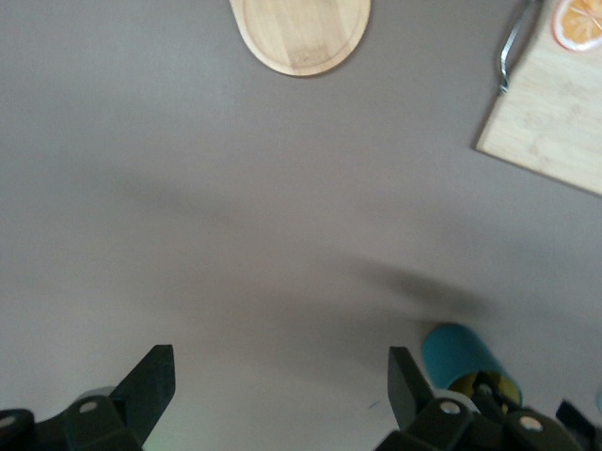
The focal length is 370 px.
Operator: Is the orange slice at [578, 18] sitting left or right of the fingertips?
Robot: right
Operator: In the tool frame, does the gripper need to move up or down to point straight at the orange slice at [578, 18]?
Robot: up
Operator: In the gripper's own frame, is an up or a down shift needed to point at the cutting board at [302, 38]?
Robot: up
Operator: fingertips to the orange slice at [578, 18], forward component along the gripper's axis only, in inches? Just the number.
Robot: 8.1
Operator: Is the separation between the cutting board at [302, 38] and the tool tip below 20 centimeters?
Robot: No
